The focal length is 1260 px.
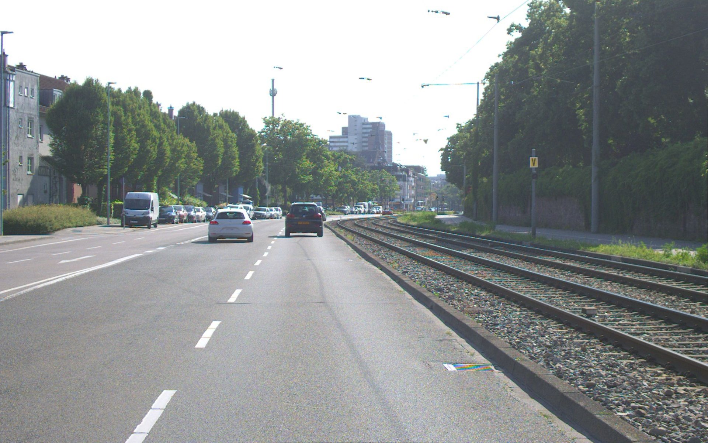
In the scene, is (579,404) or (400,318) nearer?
(579,404)

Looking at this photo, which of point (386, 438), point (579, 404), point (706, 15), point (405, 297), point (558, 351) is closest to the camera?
point (386, 438)

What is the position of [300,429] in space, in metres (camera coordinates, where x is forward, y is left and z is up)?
(8.52, 0.35, -1.42)

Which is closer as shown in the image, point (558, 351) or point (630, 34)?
point (558, 351)

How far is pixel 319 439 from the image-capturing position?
322 inches

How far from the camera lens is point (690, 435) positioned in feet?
26.4

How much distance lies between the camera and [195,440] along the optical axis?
831cm

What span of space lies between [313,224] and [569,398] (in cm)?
4994

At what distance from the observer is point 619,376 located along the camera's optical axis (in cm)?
1077

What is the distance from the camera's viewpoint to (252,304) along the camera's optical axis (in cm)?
1907

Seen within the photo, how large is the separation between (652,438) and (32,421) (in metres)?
4.21

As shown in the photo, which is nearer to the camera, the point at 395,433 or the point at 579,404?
the point at 395,433

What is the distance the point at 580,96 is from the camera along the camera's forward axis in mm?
68365

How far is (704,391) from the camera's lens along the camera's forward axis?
10627 millimetres

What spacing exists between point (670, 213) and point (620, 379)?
39653 millimetres

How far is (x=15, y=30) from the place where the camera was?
63.0 meters

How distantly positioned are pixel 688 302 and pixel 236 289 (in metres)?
7.54

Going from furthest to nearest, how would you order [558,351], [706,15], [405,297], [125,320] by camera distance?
[706,15] → [405,297] → [125,320] → [558,351]

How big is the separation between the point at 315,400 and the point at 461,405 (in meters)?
1.13

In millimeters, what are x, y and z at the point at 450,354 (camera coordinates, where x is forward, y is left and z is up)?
(13058, -1025, -1408)

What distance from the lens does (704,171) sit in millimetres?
43527

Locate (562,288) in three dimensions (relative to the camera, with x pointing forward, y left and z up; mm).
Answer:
(23896, -3981, -1332)

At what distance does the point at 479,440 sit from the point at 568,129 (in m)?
70.8
